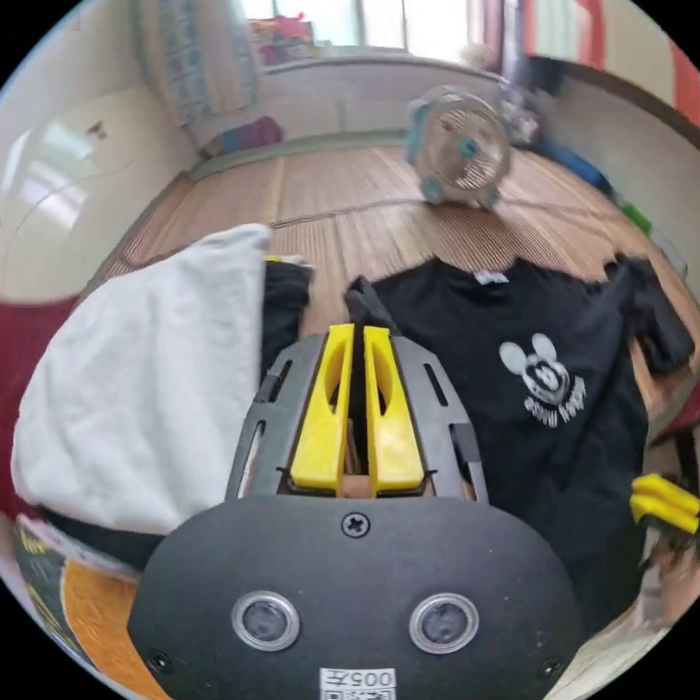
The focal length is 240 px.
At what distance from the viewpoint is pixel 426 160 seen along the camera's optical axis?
1.769 ft

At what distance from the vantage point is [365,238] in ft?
1.85

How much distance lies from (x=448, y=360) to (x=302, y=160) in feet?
3.91

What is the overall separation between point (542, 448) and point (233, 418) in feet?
1.43

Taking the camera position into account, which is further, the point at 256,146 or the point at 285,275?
the point at 256,146

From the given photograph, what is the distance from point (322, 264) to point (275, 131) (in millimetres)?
1455

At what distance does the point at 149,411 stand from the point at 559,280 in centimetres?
79.1

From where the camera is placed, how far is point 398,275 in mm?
463

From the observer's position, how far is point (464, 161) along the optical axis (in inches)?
20.87

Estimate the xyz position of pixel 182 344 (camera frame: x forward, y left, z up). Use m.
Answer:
(0.210, 0.167, 0.004)

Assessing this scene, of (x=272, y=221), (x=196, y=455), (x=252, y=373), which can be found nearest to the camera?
(x=196, y=455)

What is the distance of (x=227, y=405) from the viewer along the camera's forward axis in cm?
19.6

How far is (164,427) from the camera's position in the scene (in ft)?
0.54

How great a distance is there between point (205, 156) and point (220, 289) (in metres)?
1.79

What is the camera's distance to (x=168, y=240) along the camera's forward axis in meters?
0.70

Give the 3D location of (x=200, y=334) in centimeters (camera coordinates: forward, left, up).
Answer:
(22.1, 15.2, 1.5)

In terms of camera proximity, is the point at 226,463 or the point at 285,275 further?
the point at 285,275

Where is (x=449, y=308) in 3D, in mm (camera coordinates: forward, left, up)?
(428, -187, 78)

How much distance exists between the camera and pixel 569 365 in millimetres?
356

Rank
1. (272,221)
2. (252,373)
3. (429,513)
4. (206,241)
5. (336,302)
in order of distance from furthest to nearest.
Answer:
(272,221) > (336,302) > (206,241) > (252,373) > (429,513)

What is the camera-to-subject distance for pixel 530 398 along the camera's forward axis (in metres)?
0.34

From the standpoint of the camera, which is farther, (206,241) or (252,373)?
(206,241)

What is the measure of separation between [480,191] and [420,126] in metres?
0.27
